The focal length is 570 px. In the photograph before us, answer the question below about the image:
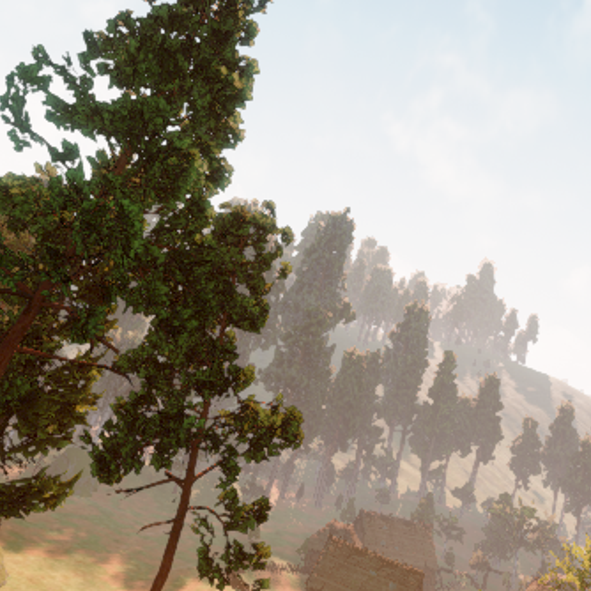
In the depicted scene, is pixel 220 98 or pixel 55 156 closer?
pixel 55 156

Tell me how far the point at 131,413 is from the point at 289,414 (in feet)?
27.5

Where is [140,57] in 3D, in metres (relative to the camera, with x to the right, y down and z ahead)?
(-7.39, -11.56, 26.41)

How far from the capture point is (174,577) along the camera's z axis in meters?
68.5

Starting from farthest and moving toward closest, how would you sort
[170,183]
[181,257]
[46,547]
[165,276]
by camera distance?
[46,547] > [165,276] > [181,257] > [170,183]

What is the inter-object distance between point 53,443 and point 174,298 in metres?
12.8

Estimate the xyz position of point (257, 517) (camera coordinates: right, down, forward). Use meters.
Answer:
(-1.75, 11.14, 32.85)

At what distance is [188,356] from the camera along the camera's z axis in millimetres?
31415

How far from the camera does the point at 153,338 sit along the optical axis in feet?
95.4

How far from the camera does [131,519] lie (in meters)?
88.8

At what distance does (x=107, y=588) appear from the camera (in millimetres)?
64621

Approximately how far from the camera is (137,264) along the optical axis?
94.0 ft

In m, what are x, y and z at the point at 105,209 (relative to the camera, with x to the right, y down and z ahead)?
(-7.92, -3.89, 24.61)

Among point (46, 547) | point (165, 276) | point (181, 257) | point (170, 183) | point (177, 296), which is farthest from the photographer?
point (46, 547)

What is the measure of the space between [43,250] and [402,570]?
198 ft

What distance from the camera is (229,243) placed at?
111ft

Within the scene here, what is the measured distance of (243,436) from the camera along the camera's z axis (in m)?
29.7

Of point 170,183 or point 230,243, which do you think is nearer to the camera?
point 170,183

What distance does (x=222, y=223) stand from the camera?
35034mm

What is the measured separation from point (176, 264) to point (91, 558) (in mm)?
50850

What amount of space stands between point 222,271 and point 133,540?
58.2m

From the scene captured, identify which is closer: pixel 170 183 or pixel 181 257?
pixel 170 183

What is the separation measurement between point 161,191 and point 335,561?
6122cm
